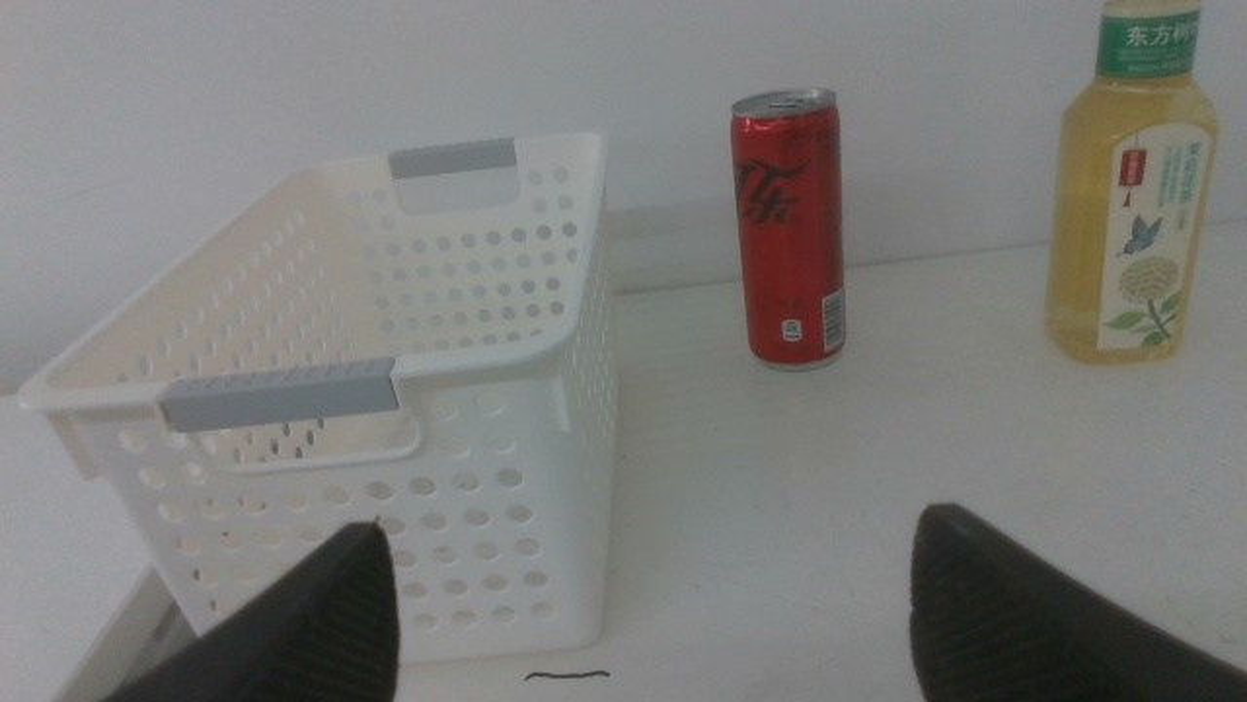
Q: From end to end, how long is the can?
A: 15.1 cm.
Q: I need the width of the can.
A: 5.3 cm.
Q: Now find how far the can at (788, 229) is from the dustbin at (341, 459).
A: 26.8 cm.
